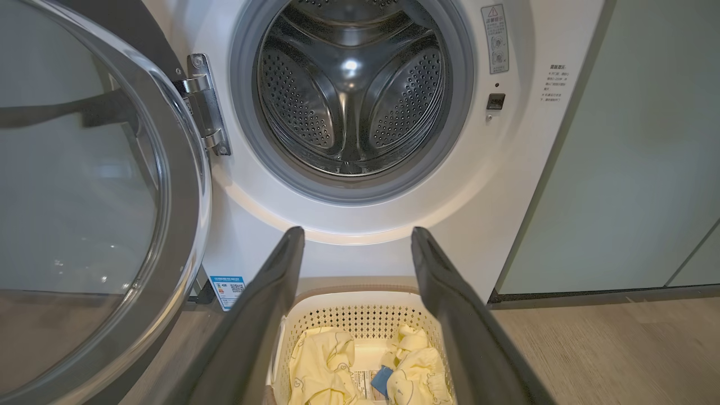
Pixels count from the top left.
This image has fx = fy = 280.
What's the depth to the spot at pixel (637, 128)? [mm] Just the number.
381

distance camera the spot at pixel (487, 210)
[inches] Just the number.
18.0

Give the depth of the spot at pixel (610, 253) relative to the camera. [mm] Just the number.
524

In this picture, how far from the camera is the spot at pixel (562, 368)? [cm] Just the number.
53.2

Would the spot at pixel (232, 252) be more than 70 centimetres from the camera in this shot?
No.

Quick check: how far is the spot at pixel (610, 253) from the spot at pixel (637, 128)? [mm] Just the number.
271

